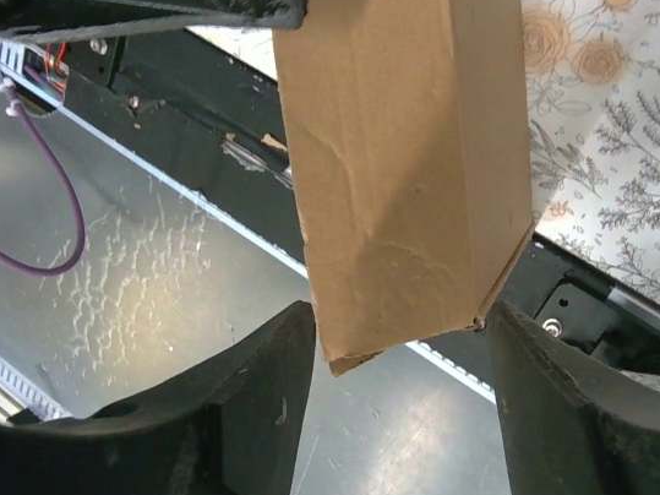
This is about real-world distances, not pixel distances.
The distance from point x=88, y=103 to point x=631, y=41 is 45.4cm.
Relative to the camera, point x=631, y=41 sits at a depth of 29.8cm.
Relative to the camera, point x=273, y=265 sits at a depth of 46.5cm.
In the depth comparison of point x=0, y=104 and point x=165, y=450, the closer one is point x=165, y=450.
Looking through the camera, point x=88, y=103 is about 51.4cm away.
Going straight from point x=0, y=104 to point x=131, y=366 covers 29.6cm.
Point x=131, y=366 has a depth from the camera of 58.7cm.
